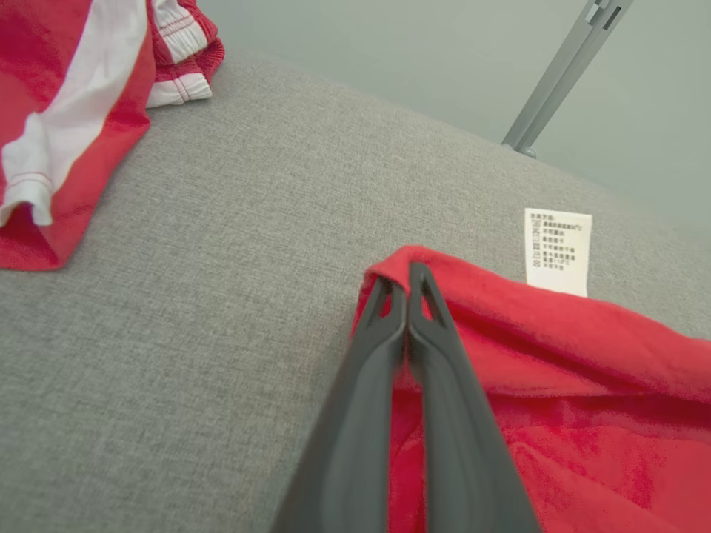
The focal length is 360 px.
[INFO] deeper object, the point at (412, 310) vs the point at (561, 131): The point at (561, 131)
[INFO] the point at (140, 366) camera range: 13.0 cm
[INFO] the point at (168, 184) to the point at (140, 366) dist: 9.2 cm
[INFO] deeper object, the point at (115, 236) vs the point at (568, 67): The point at (568, 67)
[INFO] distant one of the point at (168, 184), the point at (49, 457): The point at (168, 184)
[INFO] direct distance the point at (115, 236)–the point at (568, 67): 66.1 cm
